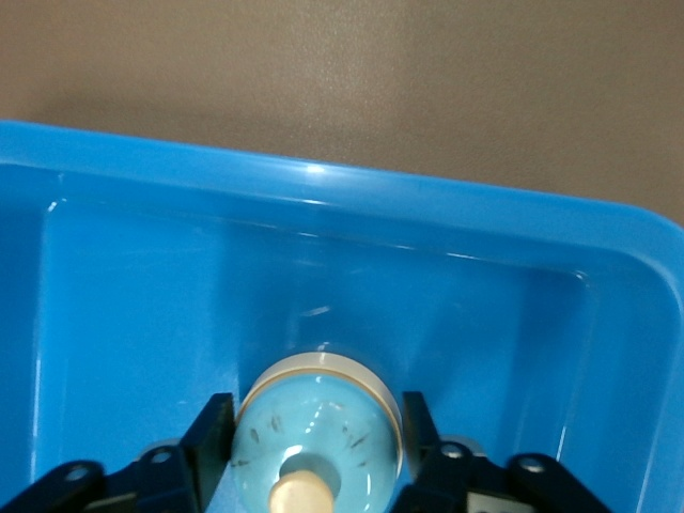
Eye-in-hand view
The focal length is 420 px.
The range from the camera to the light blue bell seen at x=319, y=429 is 4.8in.
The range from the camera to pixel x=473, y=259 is 6.0in.
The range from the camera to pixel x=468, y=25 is 5.8in.
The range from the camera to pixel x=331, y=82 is 6.0in.
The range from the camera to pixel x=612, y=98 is 5.7in.
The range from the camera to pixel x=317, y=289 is 6.3in.
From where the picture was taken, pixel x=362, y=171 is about 4.9in away.
